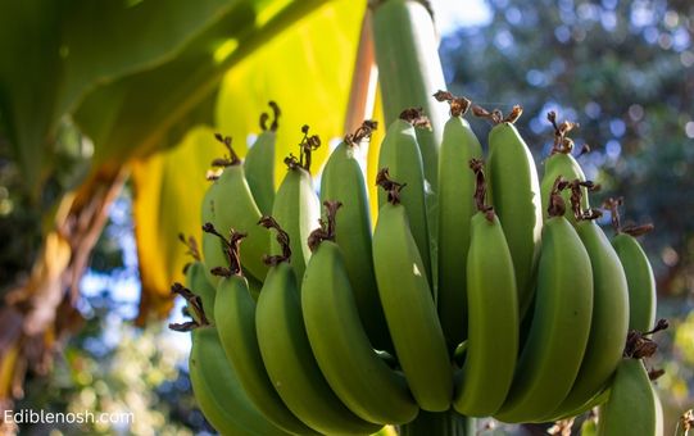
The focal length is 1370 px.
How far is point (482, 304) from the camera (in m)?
0.768
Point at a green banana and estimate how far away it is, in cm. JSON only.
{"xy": [456, 217], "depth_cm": 82.4}
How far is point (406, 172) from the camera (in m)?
0.853
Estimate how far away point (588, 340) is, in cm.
79.8
